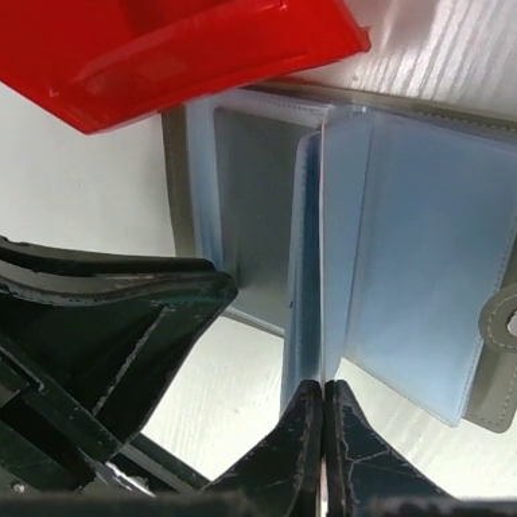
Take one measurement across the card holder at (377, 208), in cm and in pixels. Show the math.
Actual size: about 10.2 cm
Edge pixels: (356, 363), (402, 100)
Apparent size = sqrt((402 - 356)^2 + (363 - 100)^2) = 267 px
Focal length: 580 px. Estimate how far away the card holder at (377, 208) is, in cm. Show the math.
Depth = focal length * actual size / apparent size = 580 * 10.2 / 267 = 22.2 cm
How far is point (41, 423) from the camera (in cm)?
17.9
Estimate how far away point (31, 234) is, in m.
0.307
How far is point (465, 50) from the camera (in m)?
0.180
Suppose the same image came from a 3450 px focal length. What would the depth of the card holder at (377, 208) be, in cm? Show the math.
Depth = focal length * actual size / apparent size = 3450 * 10.2 / 267 = 131.8 cm
